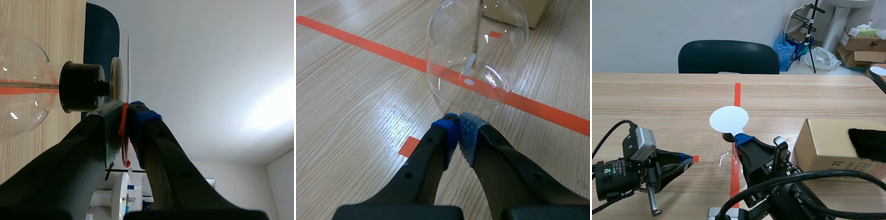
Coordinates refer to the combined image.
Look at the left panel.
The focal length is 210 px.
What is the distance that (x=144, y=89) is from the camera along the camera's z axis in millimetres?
1461

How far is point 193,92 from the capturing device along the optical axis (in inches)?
57.56

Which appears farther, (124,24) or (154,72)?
(154,72)

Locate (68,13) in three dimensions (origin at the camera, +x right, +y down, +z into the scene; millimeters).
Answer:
(-163, -201, 423)

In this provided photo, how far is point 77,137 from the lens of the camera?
0.087 meters

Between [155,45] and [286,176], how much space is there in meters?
2.070

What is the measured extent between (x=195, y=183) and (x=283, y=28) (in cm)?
122.6

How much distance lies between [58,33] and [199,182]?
40.2 cm

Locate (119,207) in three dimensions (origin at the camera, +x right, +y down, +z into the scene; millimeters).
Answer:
(-282, 978, 2102)

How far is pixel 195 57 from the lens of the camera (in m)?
1.193

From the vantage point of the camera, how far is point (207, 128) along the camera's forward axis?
6.181 ft

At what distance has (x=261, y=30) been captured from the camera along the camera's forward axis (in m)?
1.018

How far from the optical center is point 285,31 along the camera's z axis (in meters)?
1.013

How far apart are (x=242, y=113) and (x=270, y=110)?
198 millimetres

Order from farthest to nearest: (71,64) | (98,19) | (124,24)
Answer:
1. (124,24)
2. (98,19)
3. (71,64)

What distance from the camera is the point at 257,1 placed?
2.959ft

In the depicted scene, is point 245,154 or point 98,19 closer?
point 98,19
